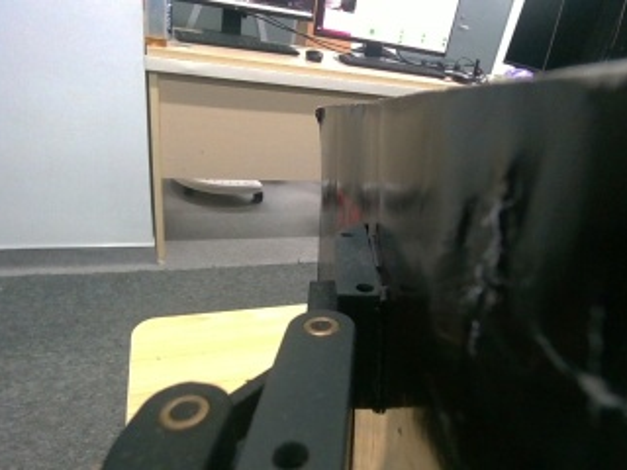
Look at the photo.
**Question:** From the camera, how far is the spot at 138,159, in feet?
**Answer:** 4.6

**Question:** From this vantage point, how far off is the spot at 475,30, in feet?
**Answer:** 7.0

**Question:** Tell me: the spot at 449,235 or the spot at 294,288, which is nearer the camera?
**Answer:** spot at 449,235

**Question:** Which of the spot at 110,234 and the spot at 144,386 is the camera farther from?
**Answer:** spot at 110,234

**Question:** Tell me the distance from the viewpoint to the spot at 322,376. In feet, please.
**Answer:** 0.2

**Question:** Could you tell me how far apart the spot at 294,288 and the spot at 322,376 really are, in feet?
**Answer:** 5.0

